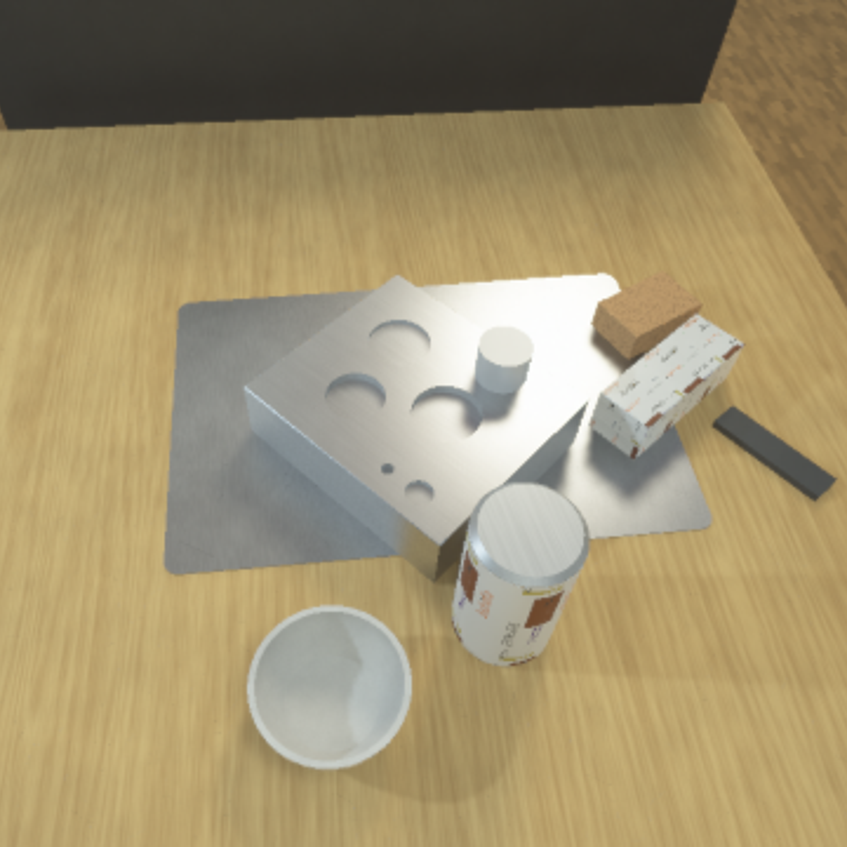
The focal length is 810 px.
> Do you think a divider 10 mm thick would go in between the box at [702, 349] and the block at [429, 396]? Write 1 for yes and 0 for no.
1
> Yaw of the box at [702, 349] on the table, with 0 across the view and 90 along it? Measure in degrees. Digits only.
44
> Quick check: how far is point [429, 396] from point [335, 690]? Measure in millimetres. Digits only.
217
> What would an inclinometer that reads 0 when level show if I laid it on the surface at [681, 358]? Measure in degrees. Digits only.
0
